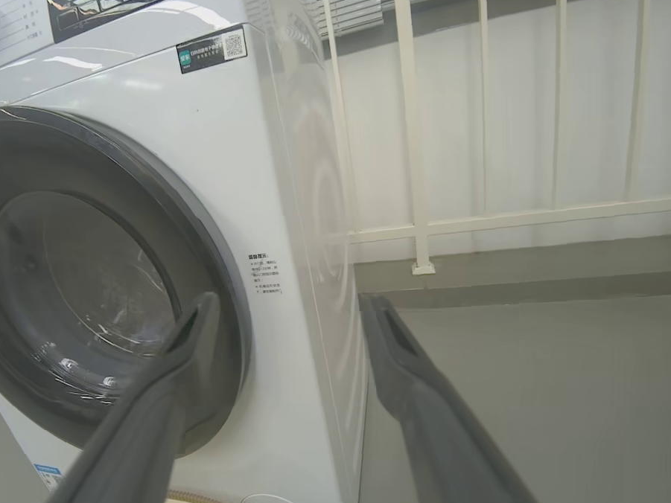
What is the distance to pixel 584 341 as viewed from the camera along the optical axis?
918mm

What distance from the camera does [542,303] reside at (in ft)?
3.55

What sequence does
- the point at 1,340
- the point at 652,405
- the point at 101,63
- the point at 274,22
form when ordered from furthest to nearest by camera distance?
the point at 652,405, the point at 1,340, the point at 274,22, the point at 101,63

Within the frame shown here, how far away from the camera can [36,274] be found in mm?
459

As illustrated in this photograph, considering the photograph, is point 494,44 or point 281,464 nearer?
point 281,464

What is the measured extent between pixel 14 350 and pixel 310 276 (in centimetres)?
43.9

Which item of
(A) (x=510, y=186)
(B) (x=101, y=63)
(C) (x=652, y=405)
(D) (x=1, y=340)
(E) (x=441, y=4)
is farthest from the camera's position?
(A) (x=510, y=186)

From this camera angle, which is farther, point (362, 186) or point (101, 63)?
point (362, 186)

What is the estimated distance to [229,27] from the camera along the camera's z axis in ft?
0.95

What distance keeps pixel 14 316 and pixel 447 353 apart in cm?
89.0

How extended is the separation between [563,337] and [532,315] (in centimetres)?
11.0

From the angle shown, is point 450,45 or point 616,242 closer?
point 450,45

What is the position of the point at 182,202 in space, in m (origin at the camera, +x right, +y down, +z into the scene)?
(-0.142, -0.045, 0.316)

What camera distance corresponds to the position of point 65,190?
337mm

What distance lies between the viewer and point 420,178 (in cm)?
107.1

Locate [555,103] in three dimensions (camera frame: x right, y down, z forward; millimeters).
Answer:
(572, -390, 1027)

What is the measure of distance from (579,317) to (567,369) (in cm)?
23.0

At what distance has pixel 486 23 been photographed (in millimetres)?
959

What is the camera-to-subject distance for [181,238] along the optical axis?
31.8cm

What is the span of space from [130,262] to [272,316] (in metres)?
0.20

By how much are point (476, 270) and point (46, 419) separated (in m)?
1.09

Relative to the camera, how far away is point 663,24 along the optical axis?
0.94 meters

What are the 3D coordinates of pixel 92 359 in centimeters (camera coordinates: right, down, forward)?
(-35.9, 16.1, 48.6)
